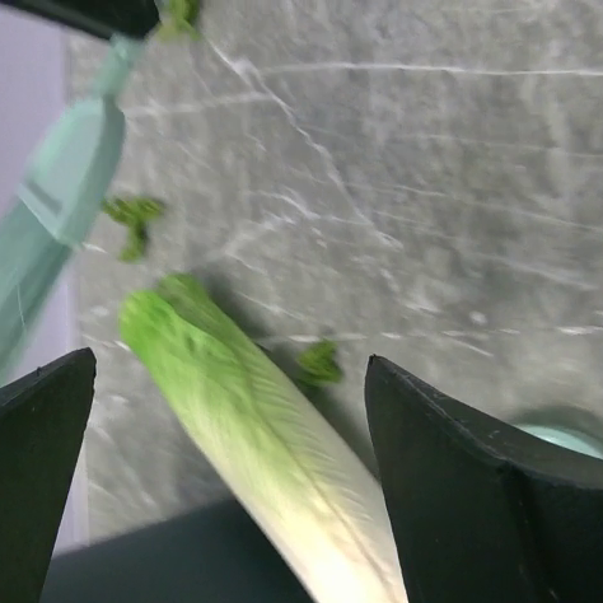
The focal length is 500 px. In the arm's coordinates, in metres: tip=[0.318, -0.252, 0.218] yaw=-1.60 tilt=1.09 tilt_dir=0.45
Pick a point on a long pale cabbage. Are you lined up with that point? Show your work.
Long pale cabbage: at (289, 467)
Spot straight below the gripper: (463, 344)
Error right in the picture ≈ -0.083 m
Error up in the picture ≈ -0.076 m
Picture right, in the arm's axes = (cos(yaw), sin(yaw)) = (cos(-1.60), sin(-1.60)) = (-0.029, -1.000)
Picture up, in the arm's axes = (-sin(yaw), cos(yaw)) = (1.000, -0.029)
Move = error right * picture right + error up * picture up = -0.083 * (-0.029, -1.000) + (-0.076) * (1.000, -0.029) = (-0.074, 0.085) m
Goal = tip + move = (0.318, -0.252) + (-0.074, 0.085) = (0.244, -0.167) m
Distance to move = sqrt((-0.074)^2 + 0.085^2) = 0.113 m
Lined up (within 0.02 m)? 0.113 >= 0.02, so no
